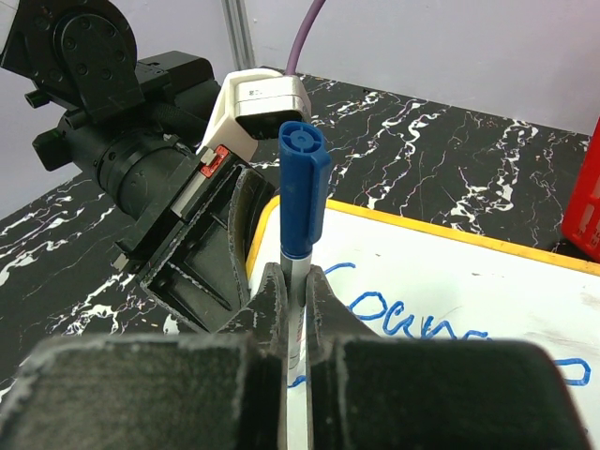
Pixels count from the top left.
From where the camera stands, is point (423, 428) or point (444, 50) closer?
Point (423, 428) is the nearer one.
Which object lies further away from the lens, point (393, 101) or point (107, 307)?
That's point (393, 101).
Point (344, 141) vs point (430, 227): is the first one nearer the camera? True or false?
False.
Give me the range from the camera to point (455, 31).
528 millimetres or so.
